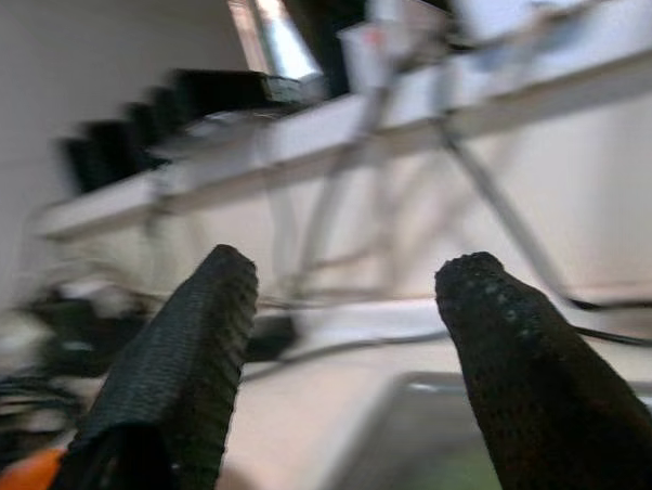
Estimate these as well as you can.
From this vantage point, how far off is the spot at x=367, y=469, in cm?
29.0 cm
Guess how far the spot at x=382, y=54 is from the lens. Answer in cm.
36.1 cm
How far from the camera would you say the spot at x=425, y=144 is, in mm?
381 mm
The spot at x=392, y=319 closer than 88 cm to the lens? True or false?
true
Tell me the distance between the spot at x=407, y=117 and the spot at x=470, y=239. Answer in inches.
4.8 in
